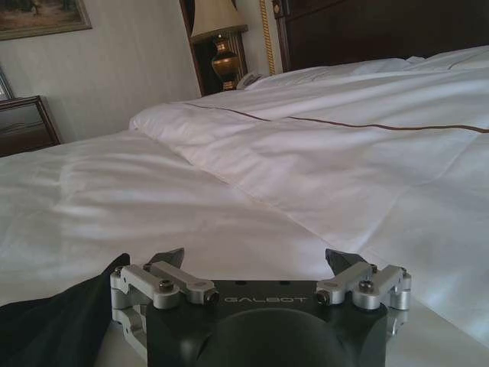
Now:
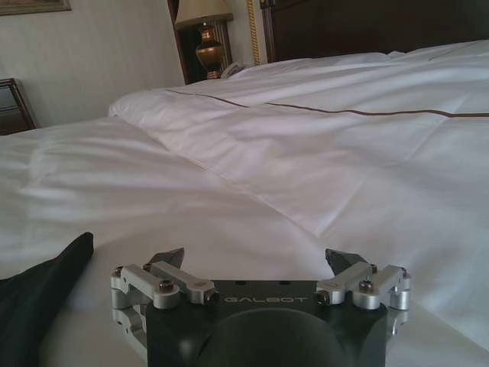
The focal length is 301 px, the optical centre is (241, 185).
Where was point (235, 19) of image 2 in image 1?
[250, 30]
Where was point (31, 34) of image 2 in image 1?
[56, 53]
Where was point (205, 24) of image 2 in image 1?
[221, 36]
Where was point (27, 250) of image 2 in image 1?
[65, 268]
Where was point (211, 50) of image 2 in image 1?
[226, 61]
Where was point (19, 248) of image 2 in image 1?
[57, 266]
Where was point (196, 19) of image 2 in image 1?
[211, 32]
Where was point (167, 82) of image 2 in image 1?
[184, 93]
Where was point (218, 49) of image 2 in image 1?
[234, 60]
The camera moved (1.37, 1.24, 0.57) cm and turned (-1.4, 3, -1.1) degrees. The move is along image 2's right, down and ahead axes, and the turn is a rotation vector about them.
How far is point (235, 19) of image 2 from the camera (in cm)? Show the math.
In image 1: (250, 30)
Lens distortion: small
Without the rotation = (250, 30) rotated by (1.4, -3, 1.1) degrees = (237, 21)
Disparity in x = 237 - 235 = 2 px, too small to triangulate
Depth by eye: about 222.8 cm
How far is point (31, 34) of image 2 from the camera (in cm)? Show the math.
In image 1: (56, 53)
Lens distortion: small
Without the rotation = (56, 53) rotated by (1.4, -3, 1.1) degrees = (34, 35)
Disparity in x = 34 - 31 = 3 px, too small to triangulate
Depth by eye: about 268.5 cm
